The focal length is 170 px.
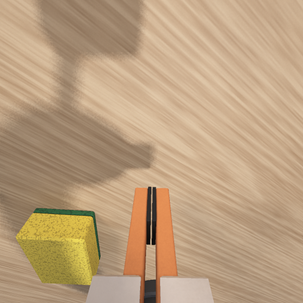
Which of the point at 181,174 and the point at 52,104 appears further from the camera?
the point at 181,174

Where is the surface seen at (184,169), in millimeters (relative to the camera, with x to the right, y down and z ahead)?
(32, 17, 161)

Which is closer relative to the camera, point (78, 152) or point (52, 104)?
point (52, 104)

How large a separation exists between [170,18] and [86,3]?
1.96 inches

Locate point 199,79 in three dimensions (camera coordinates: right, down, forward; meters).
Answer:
(0.034, -0.051, 0.119)

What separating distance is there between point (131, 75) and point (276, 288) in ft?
1.420

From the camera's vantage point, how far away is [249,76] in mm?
117

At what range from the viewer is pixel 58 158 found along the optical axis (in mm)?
155

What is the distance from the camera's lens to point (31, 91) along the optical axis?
0.405ft

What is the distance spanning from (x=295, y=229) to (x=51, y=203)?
30.0 centimetres

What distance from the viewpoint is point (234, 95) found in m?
0.125

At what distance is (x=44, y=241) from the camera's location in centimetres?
16.3

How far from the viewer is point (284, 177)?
0.167 meters

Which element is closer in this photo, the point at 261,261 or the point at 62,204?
the point at 62,204

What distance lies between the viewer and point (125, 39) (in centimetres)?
10.6

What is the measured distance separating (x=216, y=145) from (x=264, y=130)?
0.040 metres

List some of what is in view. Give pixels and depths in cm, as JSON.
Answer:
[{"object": "sponge", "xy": [61, 245], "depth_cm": 16.7}]

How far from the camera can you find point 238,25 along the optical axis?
0.103m
